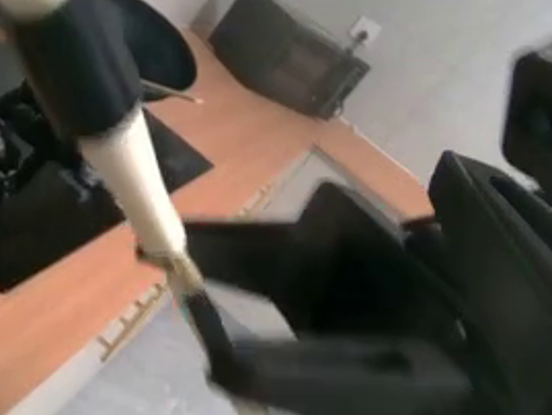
Input: camera to the point at (208,196) distance pls
Output: 3.8 ft
Input: please estimate depth for the point at (370,58)
Output: 7.3 ft
Input: Along the viewing direction, how far away is the point at (232,27)?
Output: 6.5 ft
Input: farther from camera: the point at (413,183) than the point at (306,142)? Write 1 for yes and 0 for no.
Output: 1
Input: Work out how far the point at (423,140) is from the point at (306,142).
Output: 1.7 ft
